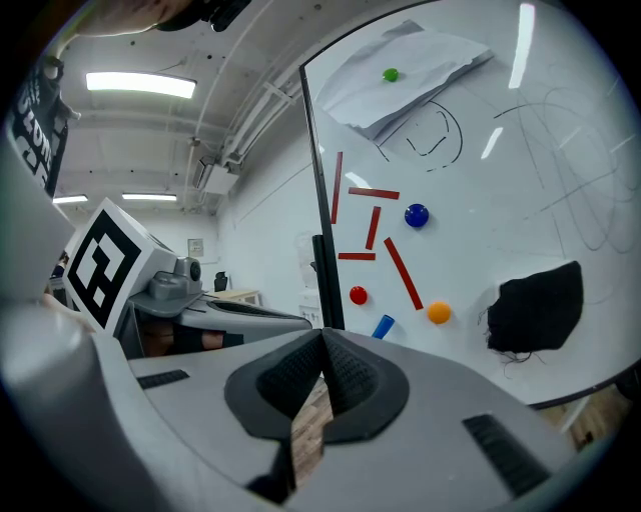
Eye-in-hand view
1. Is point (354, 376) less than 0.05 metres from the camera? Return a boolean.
False
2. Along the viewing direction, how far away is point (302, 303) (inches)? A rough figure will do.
50 inches
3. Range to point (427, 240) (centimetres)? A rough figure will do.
17 centimetres
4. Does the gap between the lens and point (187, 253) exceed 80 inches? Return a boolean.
True
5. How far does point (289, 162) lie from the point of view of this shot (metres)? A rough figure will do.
1.71 metres
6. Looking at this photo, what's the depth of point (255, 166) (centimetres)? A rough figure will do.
226 centimetres
